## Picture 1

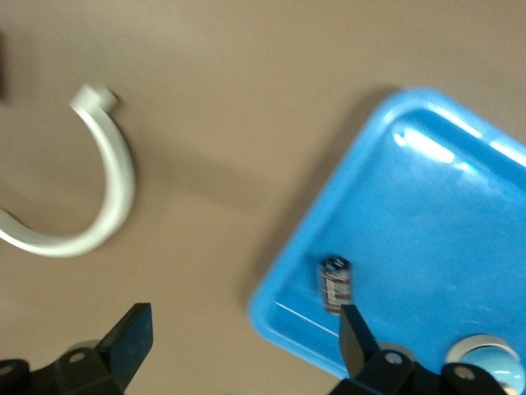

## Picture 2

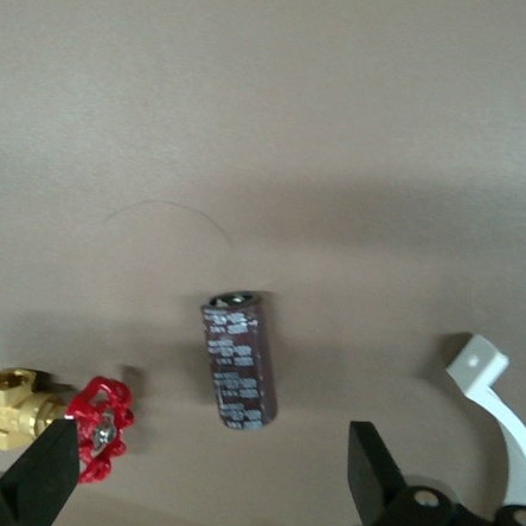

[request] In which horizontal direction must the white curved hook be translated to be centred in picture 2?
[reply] left
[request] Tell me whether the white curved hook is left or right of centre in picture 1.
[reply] left
